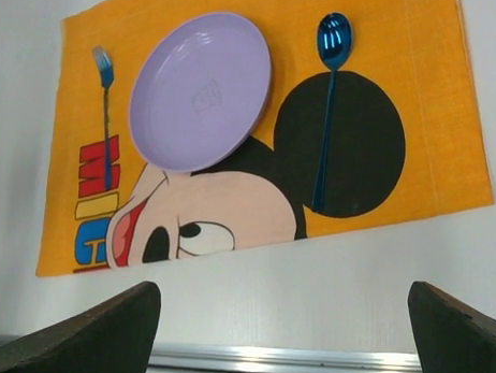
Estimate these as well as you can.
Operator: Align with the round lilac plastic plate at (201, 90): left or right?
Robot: left
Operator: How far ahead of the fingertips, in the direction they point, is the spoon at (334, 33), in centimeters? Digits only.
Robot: 34.8
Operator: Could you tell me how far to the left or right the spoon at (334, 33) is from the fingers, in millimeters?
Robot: right: 47
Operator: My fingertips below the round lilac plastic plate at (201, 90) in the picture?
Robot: yes
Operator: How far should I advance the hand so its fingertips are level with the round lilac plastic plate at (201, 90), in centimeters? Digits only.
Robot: 37.7
